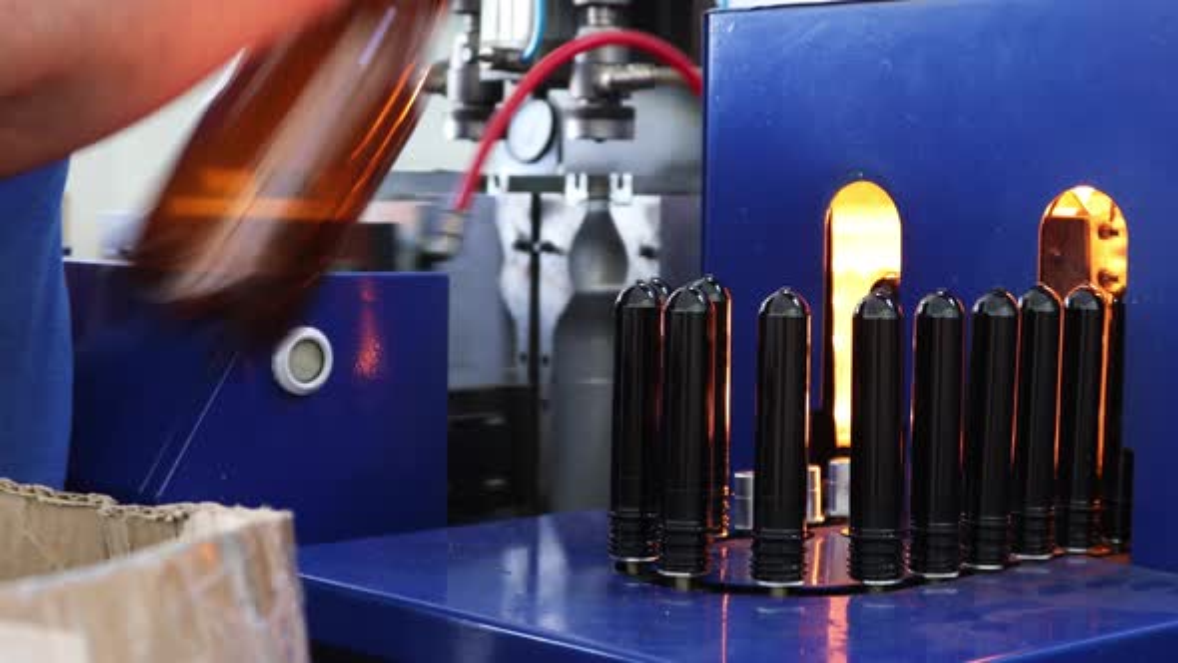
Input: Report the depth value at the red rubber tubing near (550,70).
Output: 174.4 cm
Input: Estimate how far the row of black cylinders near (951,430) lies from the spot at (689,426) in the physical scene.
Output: 13.4 cm
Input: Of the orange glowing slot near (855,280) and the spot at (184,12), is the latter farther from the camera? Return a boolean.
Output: False
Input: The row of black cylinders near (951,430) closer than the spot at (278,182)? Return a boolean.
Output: False
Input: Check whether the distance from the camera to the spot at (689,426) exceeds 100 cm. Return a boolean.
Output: True
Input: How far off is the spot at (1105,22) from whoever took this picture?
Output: 135.5 cm
